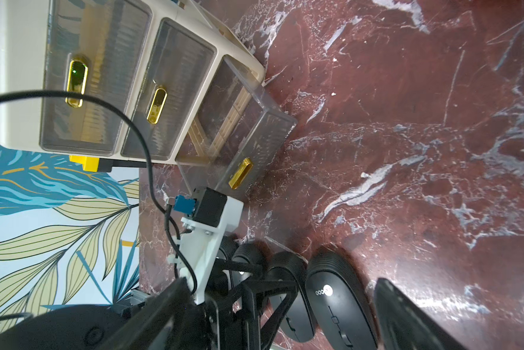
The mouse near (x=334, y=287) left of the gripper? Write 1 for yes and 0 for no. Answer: 0
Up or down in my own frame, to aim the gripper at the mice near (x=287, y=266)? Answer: down
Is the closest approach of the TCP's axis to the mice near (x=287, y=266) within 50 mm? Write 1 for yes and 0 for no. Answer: 0
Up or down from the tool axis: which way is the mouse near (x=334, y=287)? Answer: down
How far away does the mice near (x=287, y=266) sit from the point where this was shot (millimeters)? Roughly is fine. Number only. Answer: 248
